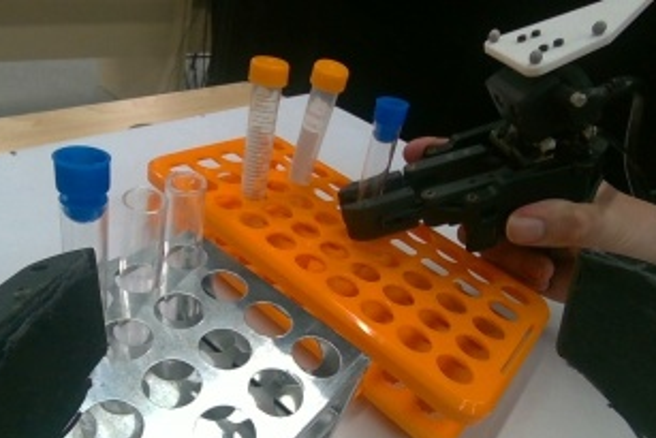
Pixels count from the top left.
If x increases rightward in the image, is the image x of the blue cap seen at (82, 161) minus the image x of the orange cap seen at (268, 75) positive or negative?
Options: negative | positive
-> negative
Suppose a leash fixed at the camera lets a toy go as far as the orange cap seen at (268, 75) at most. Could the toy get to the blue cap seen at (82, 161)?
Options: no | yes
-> yes
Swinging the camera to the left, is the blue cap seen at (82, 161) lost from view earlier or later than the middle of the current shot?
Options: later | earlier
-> later
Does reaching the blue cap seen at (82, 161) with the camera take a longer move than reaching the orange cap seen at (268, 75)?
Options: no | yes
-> no
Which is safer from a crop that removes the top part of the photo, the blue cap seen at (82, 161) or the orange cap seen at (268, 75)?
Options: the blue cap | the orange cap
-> the blue cap
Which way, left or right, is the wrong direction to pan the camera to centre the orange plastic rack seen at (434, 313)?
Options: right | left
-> left
